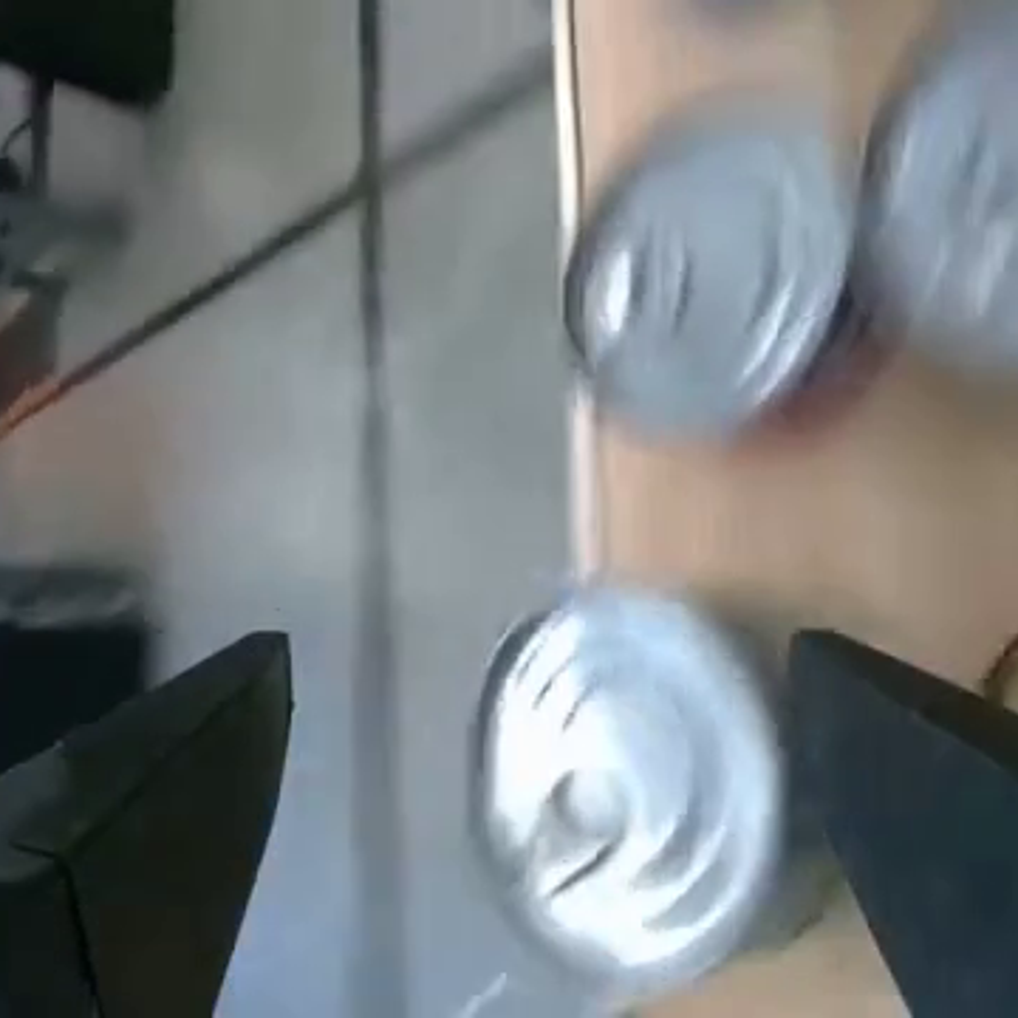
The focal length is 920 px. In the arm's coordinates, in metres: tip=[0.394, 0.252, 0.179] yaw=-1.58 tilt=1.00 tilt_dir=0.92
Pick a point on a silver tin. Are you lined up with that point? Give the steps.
Silver tin: pixel (632, 764)
Where the gripper would land if lowered vertically: (959, 677)
Offset right in the picture: about -0.053 m
Offset up in the picture: about -0.017 m
Picture right, in the arm's axes = (cos(yaw), sin(yaw)) = (cos(-1.58), sin(-1.58)) = (-0.009, -1.000)
Picture up, in the arm's axes = (-sin(yaw), cos(yaw)) = (1.000, -0.009)
Move = offset right * picture right + offset up * picture up = -0.053 * (-0.009, -1.000) + (-0.017) * (1.000, -0.009) = (-0.017, 0.053) m
Goal = tip + move = (0.394, 0.252) + (-0.017, 0.053) = (0.377, 0.305) m
Distance to move = sqrt((-0.017)^2 + 0.053^2) = 0.056 m
Lined up (within 0.02 m)? 0.056 >= 0.02, so no
